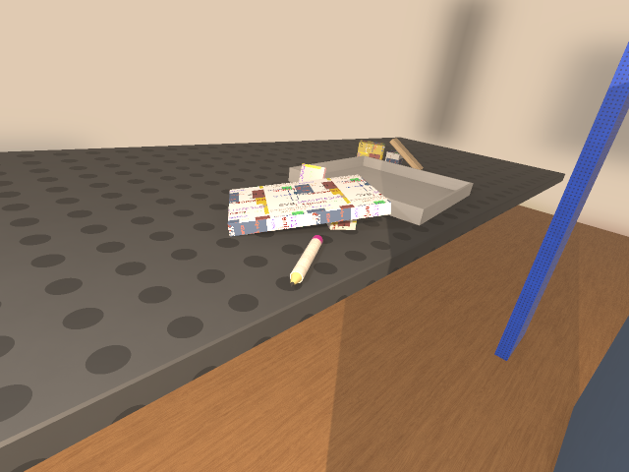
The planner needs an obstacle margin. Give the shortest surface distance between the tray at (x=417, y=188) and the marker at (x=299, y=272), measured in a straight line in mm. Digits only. 197
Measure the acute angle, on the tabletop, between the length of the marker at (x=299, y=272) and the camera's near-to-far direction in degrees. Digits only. 10
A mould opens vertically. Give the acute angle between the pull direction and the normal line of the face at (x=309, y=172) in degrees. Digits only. 73
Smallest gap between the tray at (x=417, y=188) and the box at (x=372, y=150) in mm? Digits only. 47
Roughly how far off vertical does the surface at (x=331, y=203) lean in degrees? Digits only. 79
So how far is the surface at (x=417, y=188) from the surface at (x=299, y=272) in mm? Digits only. 523
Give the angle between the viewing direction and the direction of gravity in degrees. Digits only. 66
